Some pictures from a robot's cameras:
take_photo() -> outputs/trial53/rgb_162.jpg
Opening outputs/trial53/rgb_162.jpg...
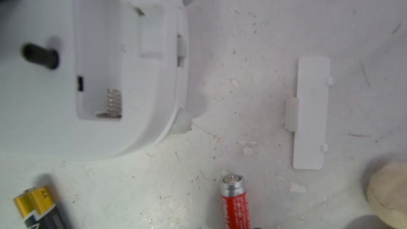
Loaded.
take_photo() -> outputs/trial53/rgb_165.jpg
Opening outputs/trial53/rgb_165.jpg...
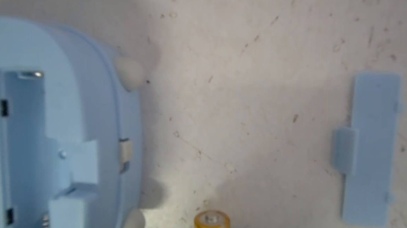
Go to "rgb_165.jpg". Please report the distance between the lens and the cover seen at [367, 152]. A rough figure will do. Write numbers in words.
nine centimetres
